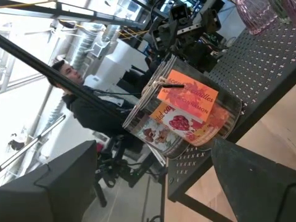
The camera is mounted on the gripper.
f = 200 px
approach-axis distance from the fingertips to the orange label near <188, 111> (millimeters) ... 87
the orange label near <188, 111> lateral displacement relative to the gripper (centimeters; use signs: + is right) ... 3.9
